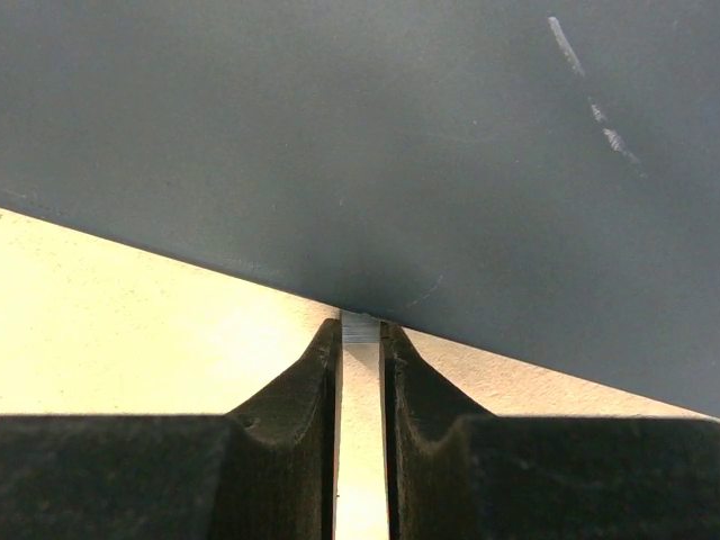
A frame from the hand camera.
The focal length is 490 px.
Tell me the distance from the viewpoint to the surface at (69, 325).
~6 inches
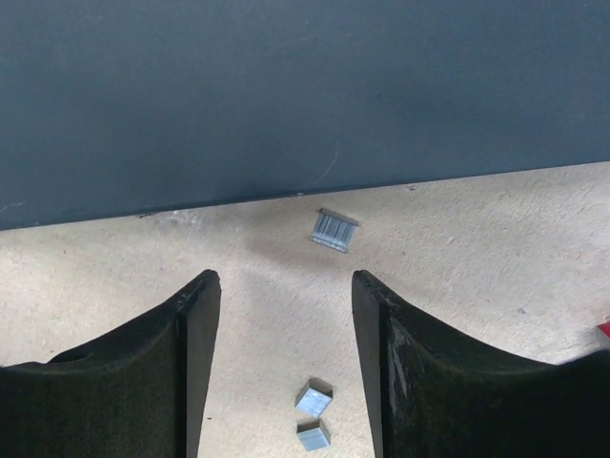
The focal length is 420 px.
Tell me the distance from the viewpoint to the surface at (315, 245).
~7 inches
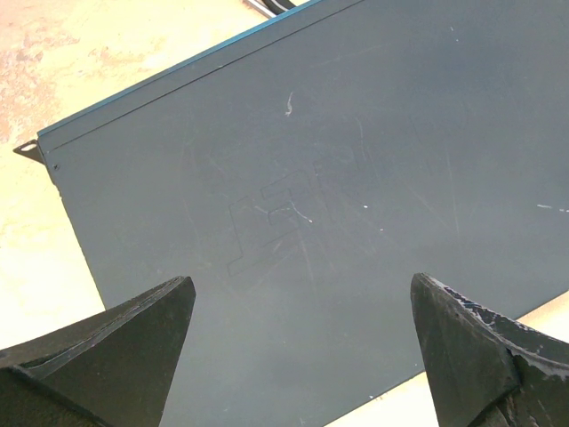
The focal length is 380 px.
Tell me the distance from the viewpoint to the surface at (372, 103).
~11 inches
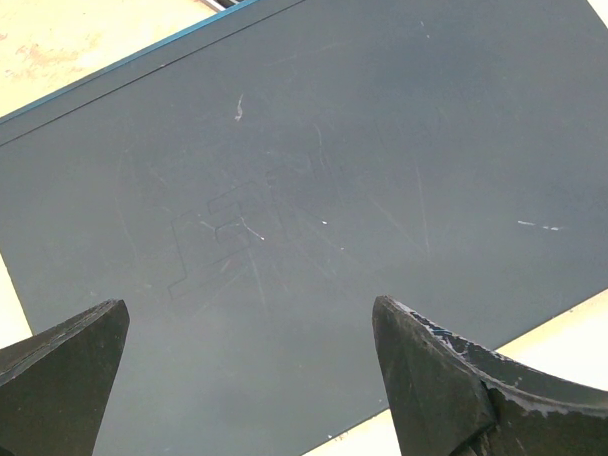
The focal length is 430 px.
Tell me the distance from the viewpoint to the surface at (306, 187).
~11 inches
